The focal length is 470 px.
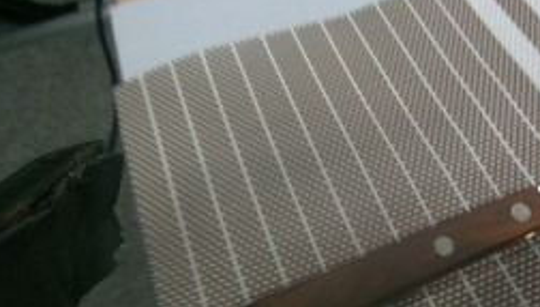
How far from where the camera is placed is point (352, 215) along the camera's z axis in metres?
0.15

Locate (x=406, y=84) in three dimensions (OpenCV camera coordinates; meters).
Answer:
(0.052, -0.026, 0.174)

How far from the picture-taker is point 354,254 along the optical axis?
146 mm

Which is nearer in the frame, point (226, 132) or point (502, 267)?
point (502, 267)

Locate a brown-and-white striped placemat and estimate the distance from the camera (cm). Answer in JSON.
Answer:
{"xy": [328, 101], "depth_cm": 17.3}

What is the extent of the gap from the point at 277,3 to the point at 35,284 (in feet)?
0.53

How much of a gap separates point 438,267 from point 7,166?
980 millimetres

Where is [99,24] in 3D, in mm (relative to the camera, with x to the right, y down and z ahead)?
(-392, -299, 1098)

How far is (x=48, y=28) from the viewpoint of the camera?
1.10 meters

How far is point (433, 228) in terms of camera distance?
0.14 m

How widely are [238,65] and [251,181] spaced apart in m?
0.05

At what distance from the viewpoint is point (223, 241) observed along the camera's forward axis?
0.501 ft

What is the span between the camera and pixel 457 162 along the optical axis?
0.16 metres

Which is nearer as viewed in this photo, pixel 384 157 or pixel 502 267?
pixel 502 267

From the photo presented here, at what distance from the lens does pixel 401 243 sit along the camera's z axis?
13.8 cm

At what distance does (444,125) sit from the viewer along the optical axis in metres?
0.16

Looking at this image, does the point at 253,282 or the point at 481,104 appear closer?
the point at 253,282

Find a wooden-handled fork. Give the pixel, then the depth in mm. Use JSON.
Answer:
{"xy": [403, 273], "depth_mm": 133}

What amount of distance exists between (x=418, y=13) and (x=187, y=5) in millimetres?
100
